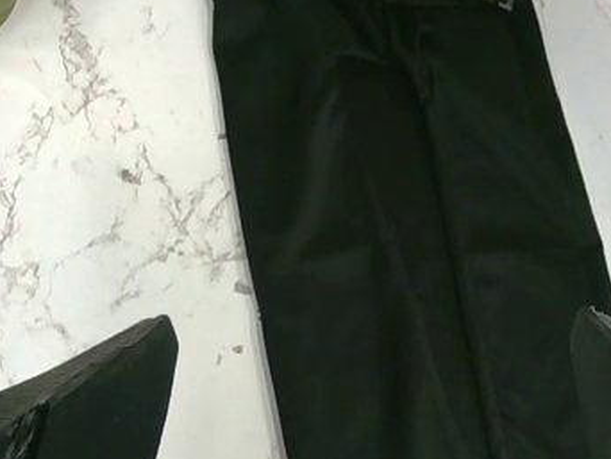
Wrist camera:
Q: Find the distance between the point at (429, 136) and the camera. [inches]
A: 17.6 inches
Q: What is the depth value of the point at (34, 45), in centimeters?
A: 40.6 centimeters
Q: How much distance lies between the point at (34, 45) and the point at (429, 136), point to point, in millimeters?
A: 237 millimeters
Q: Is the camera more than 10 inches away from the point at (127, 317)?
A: yes
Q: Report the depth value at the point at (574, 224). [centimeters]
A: 45.4 centimeters
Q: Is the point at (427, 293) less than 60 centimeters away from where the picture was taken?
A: yes
